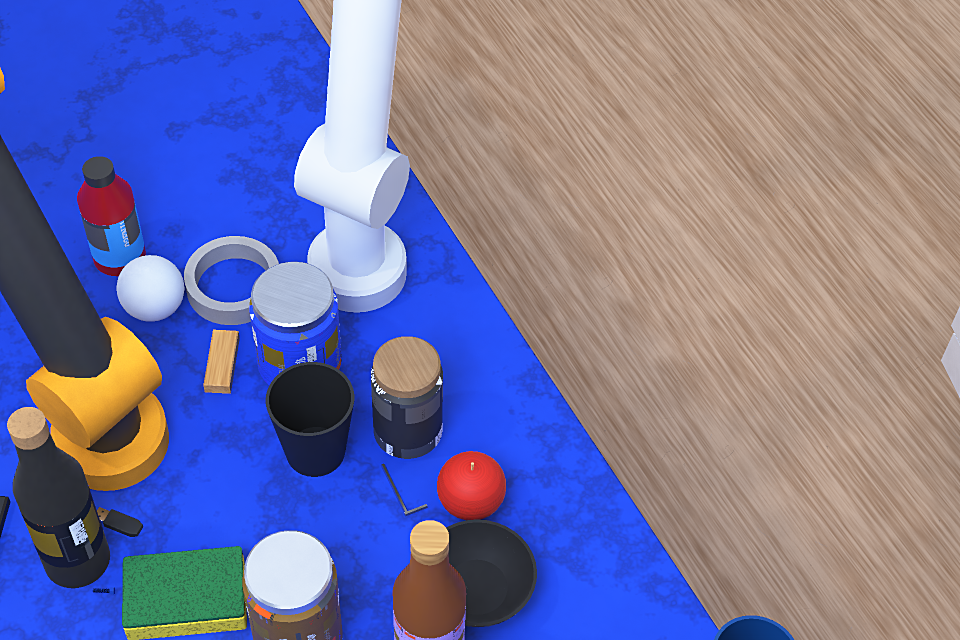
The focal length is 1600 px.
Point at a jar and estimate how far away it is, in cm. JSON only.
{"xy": [292, 589], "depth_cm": 130.3}
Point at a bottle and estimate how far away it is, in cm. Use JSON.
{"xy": [109, 217], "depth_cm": 158.3}
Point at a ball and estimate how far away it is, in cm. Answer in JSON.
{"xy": [150, 288], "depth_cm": 157.5}
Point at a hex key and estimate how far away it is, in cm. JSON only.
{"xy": [398, 495], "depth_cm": 150.8}
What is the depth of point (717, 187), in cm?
264.1
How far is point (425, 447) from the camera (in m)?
1.523
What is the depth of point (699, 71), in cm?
279.9
